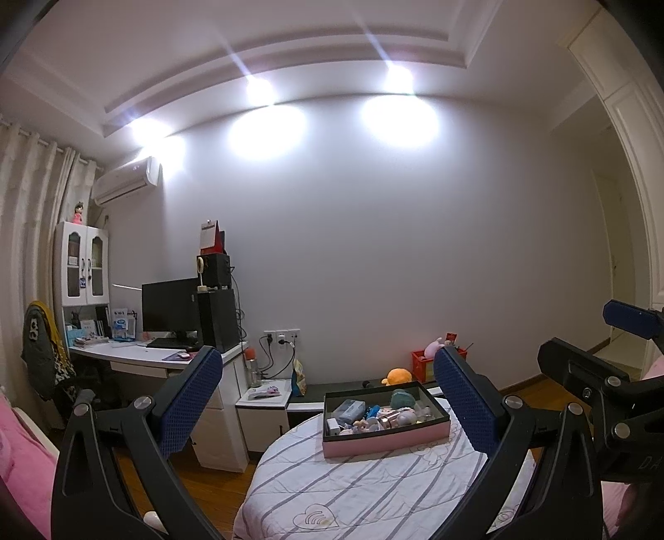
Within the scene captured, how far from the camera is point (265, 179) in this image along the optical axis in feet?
5.630

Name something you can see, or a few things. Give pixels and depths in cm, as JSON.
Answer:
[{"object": "round table", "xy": [353, 490], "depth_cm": 32.4}, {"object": "pink box", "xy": [386, 438], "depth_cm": 44.2}]

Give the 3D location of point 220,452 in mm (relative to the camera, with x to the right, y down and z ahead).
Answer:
(-600, 1023, 1106)

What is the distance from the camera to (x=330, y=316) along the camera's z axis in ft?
5.402

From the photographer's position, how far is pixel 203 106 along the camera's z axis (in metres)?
1.587

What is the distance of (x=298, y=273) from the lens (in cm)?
166.8

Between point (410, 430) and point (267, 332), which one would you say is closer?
point (410, 430)

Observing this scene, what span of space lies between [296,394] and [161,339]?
1.091 meters

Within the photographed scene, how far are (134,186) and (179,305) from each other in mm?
1186

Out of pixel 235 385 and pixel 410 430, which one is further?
pixel 235 385

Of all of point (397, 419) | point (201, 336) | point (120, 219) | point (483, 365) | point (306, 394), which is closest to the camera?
point (397, 419)

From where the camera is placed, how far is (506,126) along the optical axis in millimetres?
1659

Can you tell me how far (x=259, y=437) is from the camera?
1249 millimetres

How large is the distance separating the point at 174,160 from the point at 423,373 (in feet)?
8.294

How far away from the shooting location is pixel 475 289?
161.5cm

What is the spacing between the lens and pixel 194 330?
1.504 meters

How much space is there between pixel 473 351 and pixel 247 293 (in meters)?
1.675

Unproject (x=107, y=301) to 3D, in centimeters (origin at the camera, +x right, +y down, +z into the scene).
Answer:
(-203.5, 25.7, 172.1)
